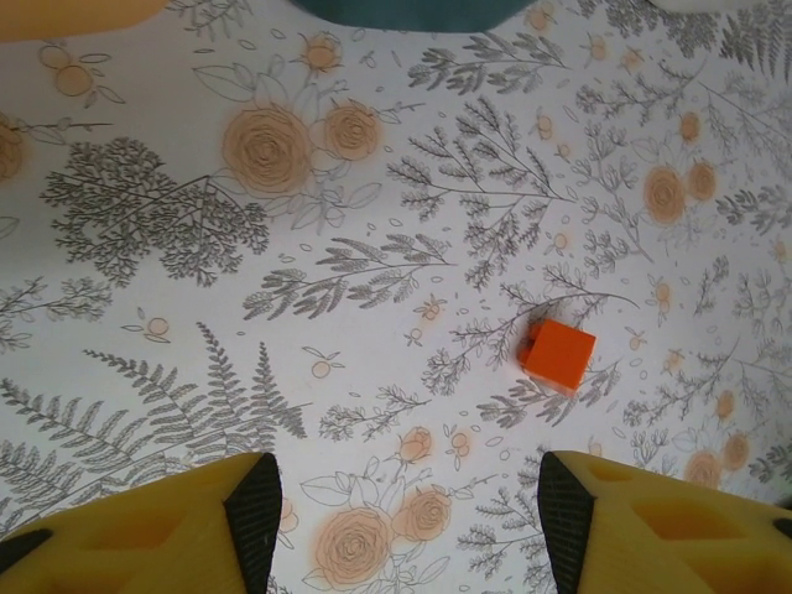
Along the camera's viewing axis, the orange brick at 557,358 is 26 cm out.
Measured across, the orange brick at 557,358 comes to 3 cm.
